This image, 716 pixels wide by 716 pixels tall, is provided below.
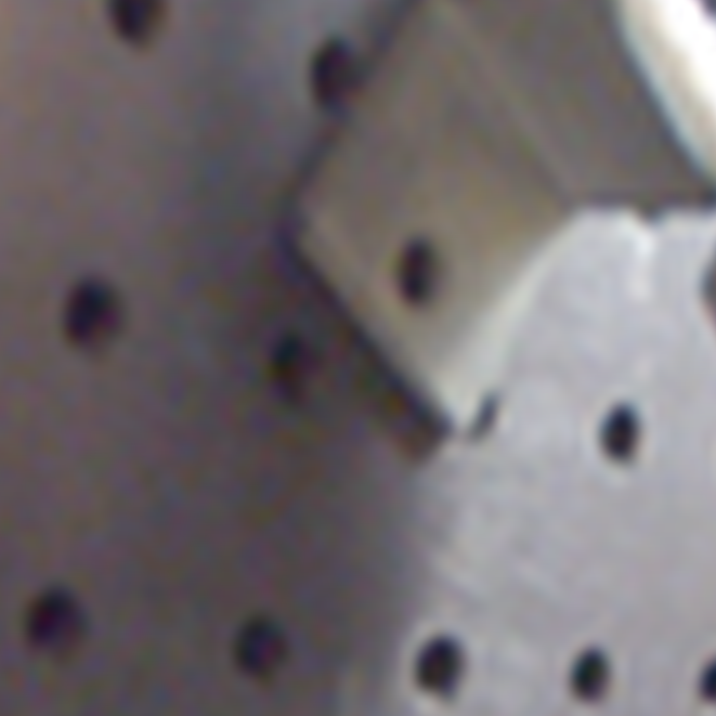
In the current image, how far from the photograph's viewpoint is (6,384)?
0.449ft

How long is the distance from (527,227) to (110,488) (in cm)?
5.6

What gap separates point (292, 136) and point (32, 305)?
1.30 inches

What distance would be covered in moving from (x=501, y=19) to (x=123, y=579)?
63mm

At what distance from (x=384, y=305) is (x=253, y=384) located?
1.6 centimetres

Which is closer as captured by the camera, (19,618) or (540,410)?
(19,618)

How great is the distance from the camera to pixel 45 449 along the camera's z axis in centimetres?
14.0

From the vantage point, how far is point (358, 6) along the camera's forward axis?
155 mm

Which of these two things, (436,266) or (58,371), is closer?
(58,371)

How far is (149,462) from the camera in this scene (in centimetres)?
14.6

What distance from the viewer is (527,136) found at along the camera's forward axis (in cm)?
16.4

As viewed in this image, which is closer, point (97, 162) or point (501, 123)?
point (97, 162)

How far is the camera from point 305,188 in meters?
0.152

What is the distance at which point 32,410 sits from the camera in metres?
0.139

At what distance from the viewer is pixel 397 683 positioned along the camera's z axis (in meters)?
0.164

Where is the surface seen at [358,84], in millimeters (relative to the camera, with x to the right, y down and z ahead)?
(0, -24, 157)

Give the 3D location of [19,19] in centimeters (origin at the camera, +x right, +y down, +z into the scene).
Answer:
(-3.5, -2.6, 13.5)

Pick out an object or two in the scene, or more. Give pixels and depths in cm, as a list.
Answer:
- grey metal fixture [501,136]: 16.3 cm
